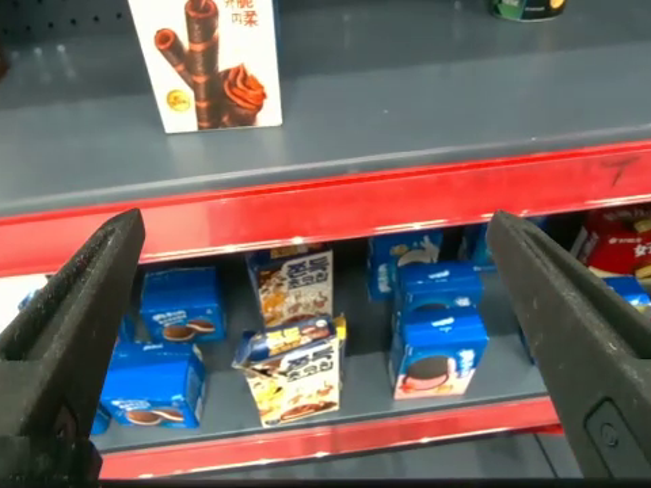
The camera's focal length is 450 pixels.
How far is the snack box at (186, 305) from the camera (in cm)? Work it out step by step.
Actual size ≈ 10.5 cm
Edge pixels: (140, 308), (220, 304)
Size in pixels = √((220 - 140)² + (308 - 304)²) = 80 px
Distance from the camera = focal length × actual size / size in pixels = 450 × 10.5 / 80 = 59.1 cm
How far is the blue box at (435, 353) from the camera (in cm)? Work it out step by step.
Actual size ≈ 10.2 cm
Edge pixels: (390, 356), (483, 350)
Size in pixels = √((483 - 390)² + (356 - 350)²) = 93 px
Distance from the camera = focal length × actual size / size in pixels = 450 × 10.2 / 93 = 49.4 cm
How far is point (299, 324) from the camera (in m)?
0.475
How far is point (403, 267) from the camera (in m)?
0.544
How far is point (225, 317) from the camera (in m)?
0.628
